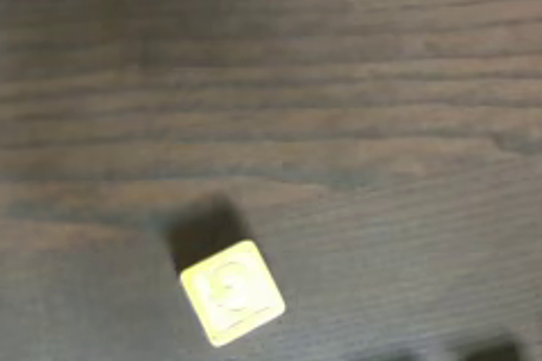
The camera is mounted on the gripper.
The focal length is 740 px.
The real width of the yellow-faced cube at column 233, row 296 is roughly 3 centimeters.
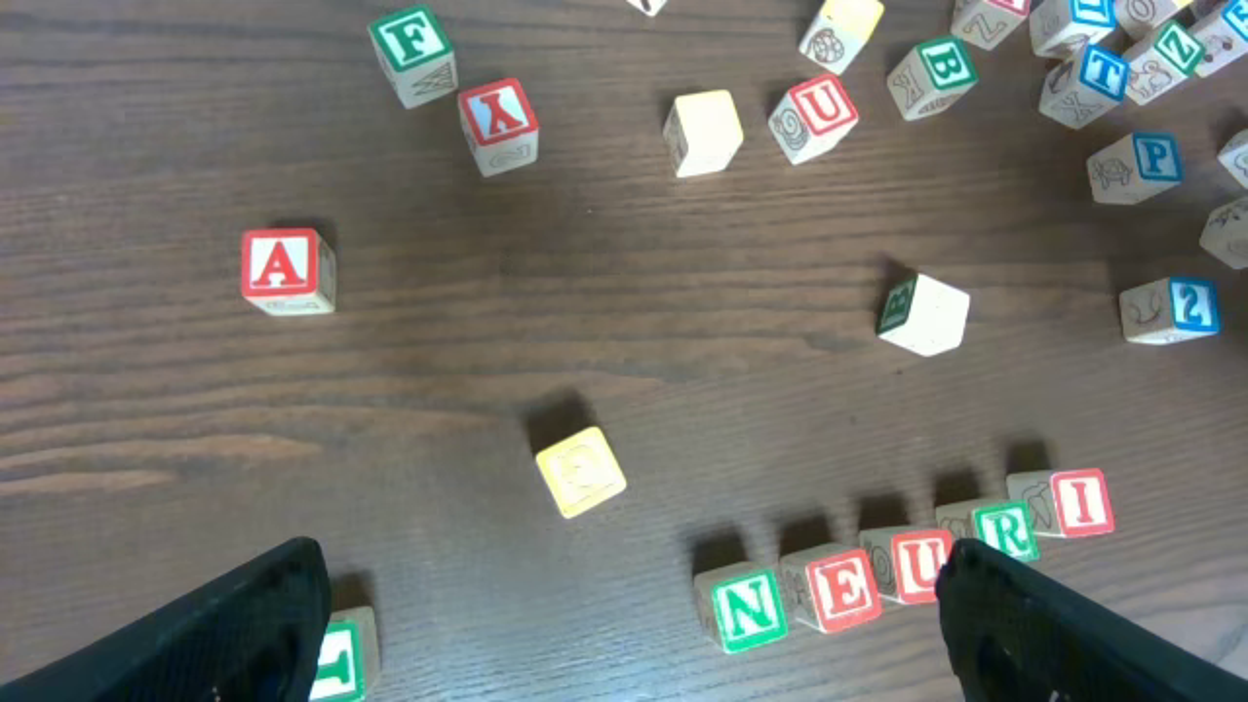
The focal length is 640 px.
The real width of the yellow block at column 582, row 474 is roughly 3 centimeters.
